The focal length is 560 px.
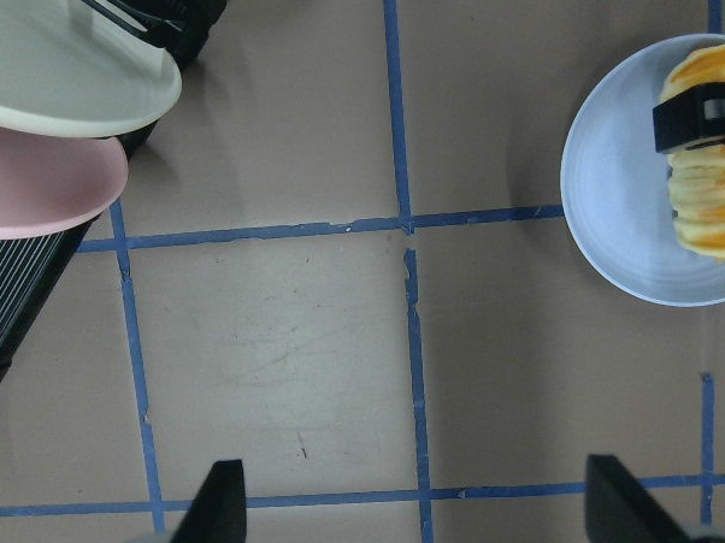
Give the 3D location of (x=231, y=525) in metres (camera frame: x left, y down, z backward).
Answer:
(0.031, 0.060, -0.133)

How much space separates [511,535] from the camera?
1.620 ft

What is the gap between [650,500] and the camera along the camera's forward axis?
4.76 inches

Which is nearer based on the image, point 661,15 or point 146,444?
point 661,15

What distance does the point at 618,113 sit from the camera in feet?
1.406

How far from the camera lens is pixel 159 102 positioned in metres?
0.372

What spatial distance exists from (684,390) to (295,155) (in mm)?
378

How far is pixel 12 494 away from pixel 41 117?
393mm

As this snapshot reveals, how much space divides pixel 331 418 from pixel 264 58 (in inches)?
11.97

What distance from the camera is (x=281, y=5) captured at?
0.435 m

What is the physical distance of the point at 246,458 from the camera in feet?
1.629

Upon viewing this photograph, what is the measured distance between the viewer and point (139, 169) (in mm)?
461

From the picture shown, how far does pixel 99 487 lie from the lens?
20.02 inches

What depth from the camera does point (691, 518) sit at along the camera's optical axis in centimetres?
48.2

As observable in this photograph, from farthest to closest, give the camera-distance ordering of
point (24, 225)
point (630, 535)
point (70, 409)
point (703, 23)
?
point (70, 409) → point (703, 23) → point (24, 225) → point (630, 535)

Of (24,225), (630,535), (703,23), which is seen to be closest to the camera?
(630,535)

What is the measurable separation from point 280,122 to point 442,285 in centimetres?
18.8

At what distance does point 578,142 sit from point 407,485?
1.051ft

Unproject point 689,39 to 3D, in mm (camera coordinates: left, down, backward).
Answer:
(-234, -167, -397)

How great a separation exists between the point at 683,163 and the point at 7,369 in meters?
0.548

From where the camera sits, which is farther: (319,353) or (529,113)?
(319,353)

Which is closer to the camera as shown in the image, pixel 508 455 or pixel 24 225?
pixel 24 225

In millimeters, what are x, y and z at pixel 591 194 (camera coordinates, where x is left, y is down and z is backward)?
(-180, -61, -438)
